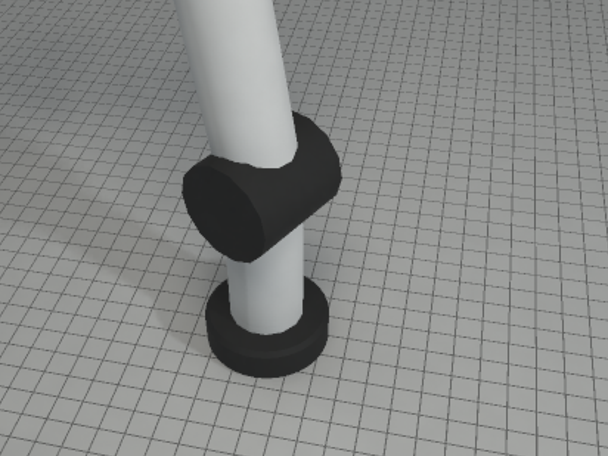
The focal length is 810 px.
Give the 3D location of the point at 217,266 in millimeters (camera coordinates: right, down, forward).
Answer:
(-86, 38, 801)

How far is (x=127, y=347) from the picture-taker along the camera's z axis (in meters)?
0.720

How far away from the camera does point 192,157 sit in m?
0.938

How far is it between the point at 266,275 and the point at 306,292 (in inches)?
3.66

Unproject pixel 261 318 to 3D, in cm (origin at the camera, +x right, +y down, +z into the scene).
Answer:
(-3.6, 7.6, 67.5)

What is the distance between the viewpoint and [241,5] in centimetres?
51.5

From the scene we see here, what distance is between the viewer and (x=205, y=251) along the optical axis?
2.681 feet

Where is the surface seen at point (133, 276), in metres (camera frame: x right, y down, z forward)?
(-0.169, 0.048, 0.789)

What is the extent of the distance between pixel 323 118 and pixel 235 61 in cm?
47.1

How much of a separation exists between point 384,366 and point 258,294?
0.447 ft

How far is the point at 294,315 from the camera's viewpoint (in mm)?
688

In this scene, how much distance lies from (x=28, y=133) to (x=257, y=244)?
510 mm

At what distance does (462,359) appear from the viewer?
0.715 meters

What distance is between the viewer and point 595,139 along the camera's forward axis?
964 millimetres

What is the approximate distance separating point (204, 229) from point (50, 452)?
22.2 cm

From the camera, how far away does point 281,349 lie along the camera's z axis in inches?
26.62

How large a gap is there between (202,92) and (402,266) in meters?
0.326

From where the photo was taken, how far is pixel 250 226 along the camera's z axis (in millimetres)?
579
